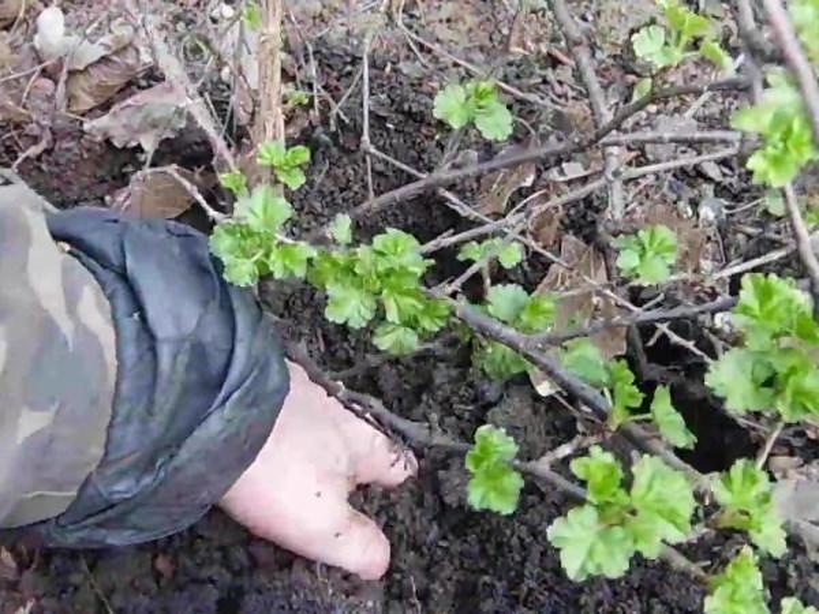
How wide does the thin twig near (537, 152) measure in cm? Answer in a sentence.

The thin twig near (537, 152) is roughly 0.7 cm across.

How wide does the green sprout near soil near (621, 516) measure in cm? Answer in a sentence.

The green sprout near soil near (621, 516) is roughly 5.7 cm across.

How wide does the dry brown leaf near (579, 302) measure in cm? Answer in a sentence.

The dry brown leaf near (579, 302) is roughly 4.0 cm across.

